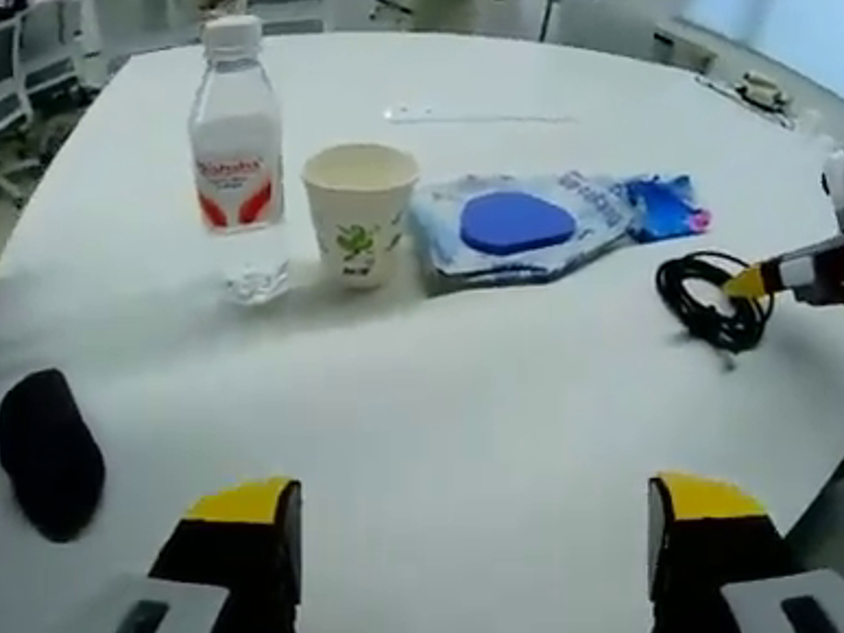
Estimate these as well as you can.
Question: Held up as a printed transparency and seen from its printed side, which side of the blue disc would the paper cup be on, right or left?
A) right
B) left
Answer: B) left

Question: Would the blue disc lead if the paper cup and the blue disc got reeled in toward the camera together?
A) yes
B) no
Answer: B) no

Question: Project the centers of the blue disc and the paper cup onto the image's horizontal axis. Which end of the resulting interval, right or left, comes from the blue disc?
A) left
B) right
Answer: B) right

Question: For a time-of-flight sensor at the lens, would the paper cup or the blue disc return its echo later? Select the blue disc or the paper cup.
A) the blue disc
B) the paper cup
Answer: A) the blue disc

